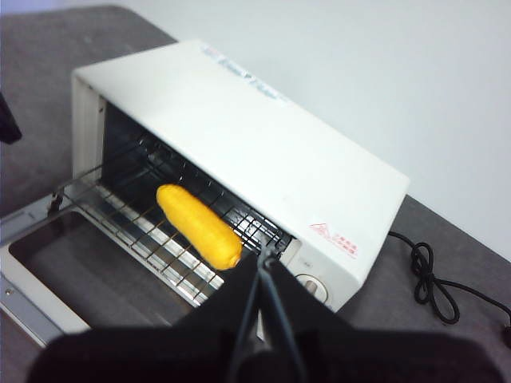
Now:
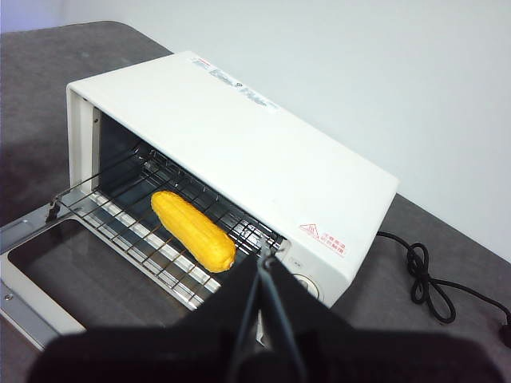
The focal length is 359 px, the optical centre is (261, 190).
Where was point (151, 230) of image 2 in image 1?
[155, 224]
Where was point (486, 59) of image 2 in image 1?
[500, 57]
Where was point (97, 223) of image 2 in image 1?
[100, 216]
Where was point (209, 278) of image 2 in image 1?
[214, 275]
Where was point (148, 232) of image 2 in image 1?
[153, 227]
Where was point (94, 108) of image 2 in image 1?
[100, 96]
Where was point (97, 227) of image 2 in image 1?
[101, 220]
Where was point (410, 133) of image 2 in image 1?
[418, 130]
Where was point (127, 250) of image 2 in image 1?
[131, 244]
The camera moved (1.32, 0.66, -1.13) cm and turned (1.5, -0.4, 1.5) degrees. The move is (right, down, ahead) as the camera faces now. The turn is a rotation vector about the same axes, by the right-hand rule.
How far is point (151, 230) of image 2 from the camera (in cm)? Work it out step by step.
In image 1: (155, 224)
Lens distortion: small
With the camera's turn undone = (155, 224) rotated by (-1.5, 0.4, -1.5) degrees = (158, 236)
Disparity in x = 158 − 151 = 7 px, too small to triangulate
Depth ≈ 48.5 cm
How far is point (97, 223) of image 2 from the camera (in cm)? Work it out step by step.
In image 1: (100, 216)
Lens distortion: small
With the camera's turn undone = (100, 216) rotated by (-1.5, 0.4, -1.5) degrees = (103, 230)
Disparity in y = 230 − 223 = 7 px, too small to triangulate
Depth ≈ 48.8 cm
